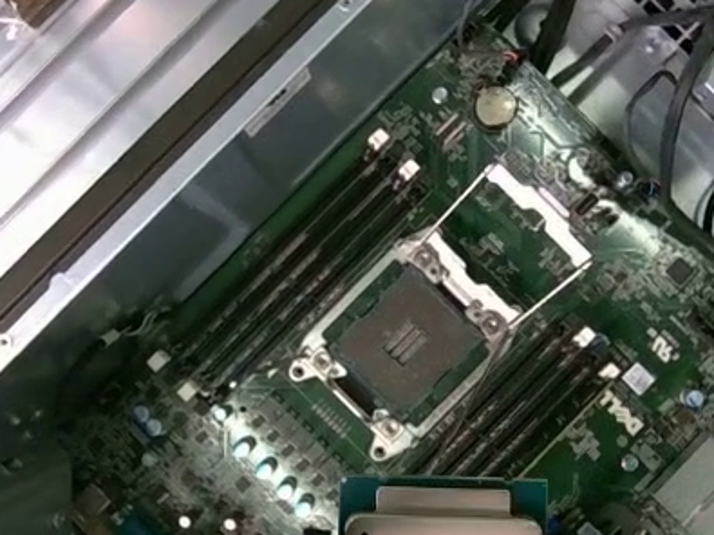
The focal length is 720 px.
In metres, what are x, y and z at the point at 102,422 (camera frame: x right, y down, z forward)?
(-0.124, 0.076, 0.353)

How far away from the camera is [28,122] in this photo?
391mm

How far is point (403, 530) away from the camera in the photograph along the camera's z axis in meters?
0.143

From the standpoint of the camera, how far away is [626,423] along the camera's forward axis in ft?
1.122

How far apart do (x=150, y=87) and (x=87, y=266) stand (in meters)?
0.209

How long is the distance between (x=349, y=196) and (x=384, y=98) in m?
0.052

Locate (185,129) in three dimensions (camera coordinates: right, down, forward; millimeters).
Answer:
(-48, -39, 207)

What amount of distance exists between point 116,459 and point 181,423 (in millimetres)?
37

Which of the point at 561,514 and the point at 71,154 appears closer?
the point at 561,514

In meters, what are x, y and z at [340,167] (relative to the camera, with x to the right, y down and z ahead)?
(-0.008, -0.049, 0.358)

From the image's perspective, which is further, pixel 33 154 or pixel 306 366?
pixel 33 154

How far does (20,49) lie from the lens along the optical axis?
0.393 metres

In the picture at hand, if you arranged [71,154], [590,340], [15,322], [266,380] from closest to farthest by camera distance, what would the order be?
[15,322] → [590,340] → [266,380] → [71,154]

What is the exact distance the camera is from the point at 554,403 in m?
0.337

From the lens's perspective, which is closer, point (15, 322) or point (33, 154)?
point (15, 322)

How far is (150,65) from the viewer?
392 mm

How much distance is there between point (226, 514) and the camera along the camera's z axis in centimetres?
34.7

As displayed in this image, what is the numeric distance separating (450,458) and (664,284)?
13.6 cm

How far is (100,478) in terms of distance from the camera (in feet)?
1.139

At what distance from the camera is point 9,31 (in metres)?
0.394

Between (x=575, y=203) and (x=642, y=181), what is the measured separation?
0.112 feet

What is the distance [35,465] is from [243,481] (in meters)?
0.099

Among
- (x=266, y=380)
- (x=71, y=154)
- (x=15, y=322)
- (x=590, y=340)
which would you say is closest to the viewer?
(x=15, y=322)
